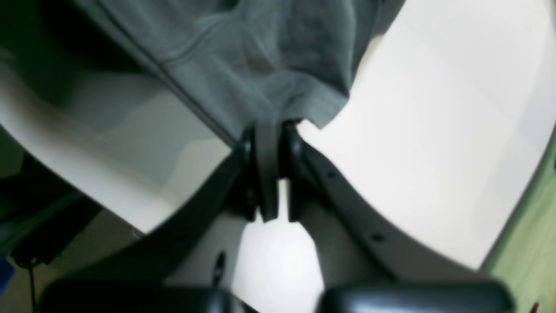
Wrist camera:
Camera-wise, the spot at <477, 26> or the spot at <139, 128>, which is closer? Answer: The spot at <139, 128>.
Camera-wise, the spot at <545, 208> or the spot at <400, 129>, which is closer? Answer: The spot at <400, 129>.
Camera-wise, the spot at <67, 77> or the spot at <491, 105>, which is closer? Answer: The spot at <67, 77>.
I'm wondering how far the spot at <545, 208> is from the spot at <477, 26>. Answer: 34.4 cm.
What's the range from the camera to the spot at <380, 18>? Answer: 20.8 cm.
